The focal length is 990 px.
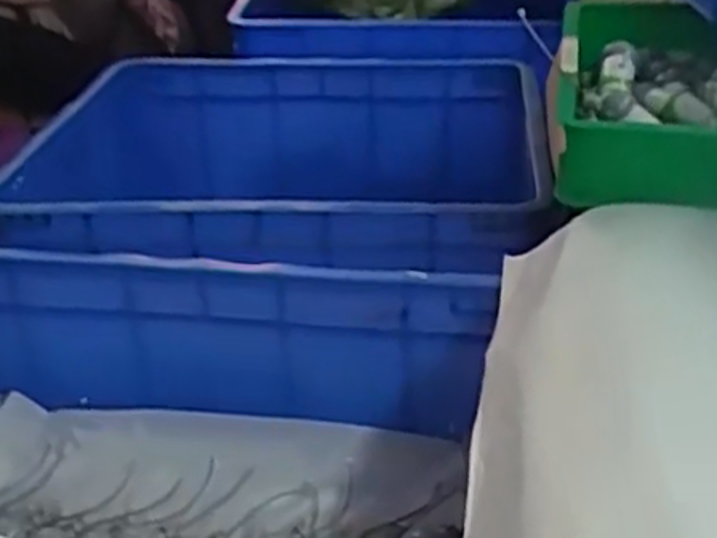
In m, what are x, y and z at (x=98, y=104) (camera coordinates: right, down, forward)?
(-0.362, -0.229, 1.389)

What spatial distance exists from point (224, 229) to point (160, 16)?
93.8cm

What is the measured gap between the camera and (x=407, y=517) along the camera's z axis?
2.499 ft

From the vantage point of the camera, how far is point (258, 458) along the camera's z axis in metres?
0.843

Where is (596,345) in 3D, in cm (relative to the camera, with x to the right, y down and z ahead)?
(16.0, 5.1, 66.1)

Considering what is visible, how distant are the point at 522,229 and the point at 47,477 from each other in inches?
19.33

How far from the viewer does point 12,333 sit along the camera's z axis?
91.3 centimetres

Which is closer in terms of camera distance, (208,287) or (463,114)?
(208,287)

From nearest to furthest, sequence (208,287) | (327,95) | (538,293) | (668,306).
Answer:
1. (668,306)
2. (538,293)
3. (208,287)
4. (327,95)

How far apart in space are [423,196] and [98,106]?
600 millimetres

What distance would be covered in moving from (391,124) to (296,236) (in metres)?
0.439

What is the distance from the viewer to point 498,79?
52.51 inches

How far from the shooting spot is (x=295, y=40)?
139.3 cm

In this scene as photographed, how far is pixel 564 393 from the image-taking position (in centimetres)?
62.4

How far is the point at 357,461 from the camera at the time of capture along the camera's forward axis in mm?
841

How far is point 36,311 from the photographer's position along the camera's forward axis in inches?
35.45

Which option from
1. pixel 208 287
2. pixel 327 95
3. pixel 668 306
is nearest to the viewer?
pixel 668 306

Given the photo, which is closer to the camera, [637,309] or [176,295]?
[637,309]

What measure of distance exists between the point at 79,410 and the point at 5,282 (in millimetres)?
132

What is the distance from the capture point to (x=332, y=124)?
1.414 m

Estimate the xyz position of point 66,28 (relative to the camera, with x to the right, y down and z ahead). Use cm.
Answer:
(-48.4, -39.9, 165.4)

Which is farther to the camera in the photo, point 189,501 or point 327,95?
point 327,95

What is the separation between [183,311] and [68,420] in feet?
0.471
